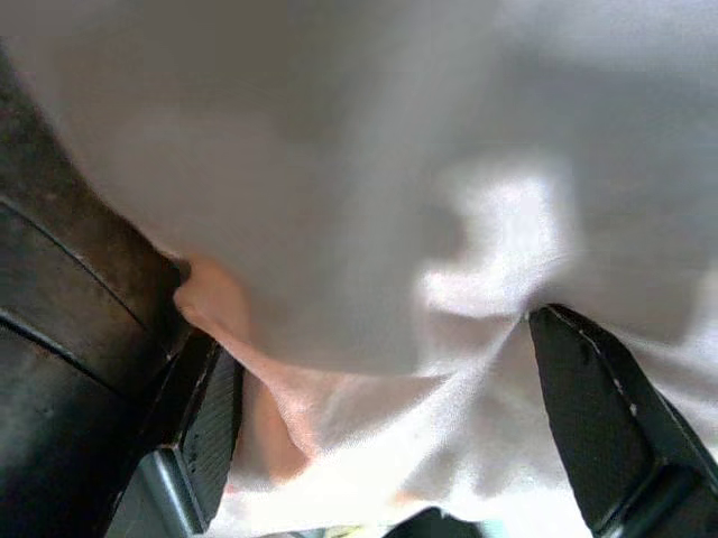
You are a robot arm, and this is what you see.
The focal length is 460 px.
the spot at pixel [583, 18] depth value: 68 millimeters
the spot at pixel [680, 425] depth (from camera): 79 millimeters
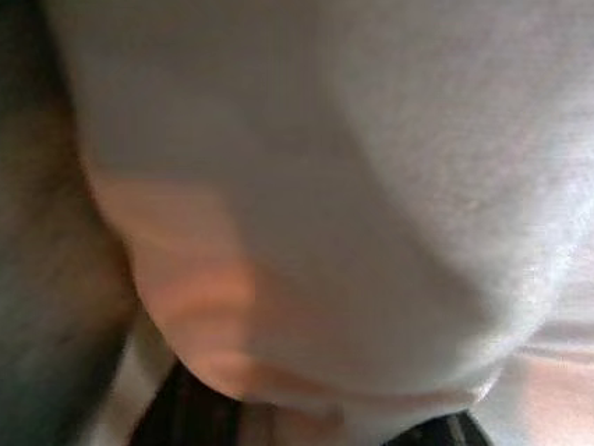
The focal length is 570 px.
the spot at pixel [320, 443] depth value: 68 millimeters
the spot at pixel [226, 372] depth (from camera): 69 millimeters
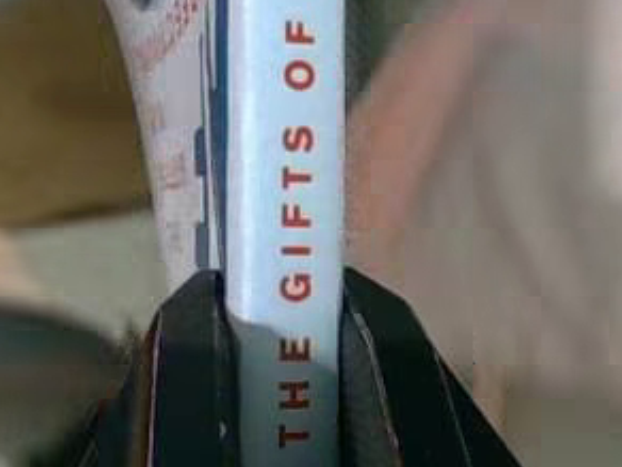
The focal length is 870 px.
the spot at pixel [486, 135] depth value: 246 millimeters
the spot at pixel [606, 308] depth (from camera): 236 millimeters
